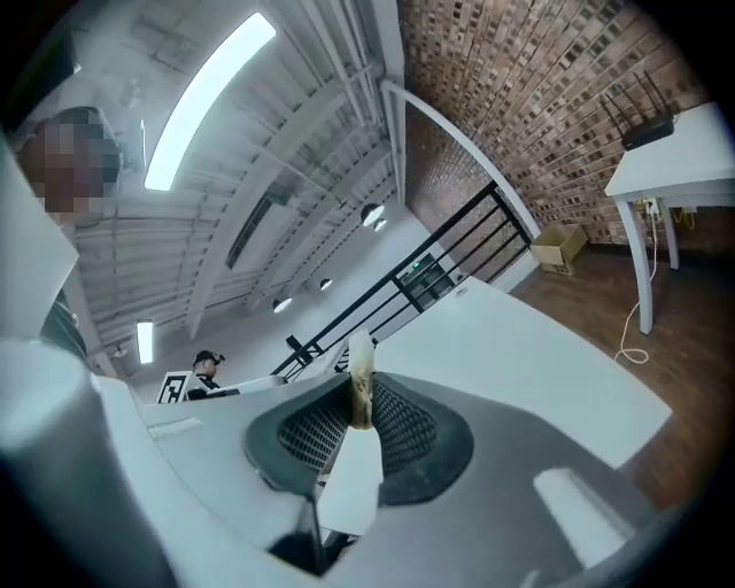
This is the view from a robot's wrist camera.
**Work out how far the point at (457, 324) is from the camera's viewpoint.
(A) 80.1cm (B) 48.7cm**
B

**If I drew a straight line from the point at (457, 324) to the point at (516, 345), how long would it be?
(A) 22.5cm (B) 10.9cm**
A

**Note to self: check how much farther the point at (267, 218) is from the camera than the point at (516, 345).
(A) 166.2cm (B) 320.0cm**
A

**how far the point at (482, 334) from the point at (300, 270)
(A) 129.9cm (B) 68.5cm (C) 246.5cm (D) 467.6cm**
D

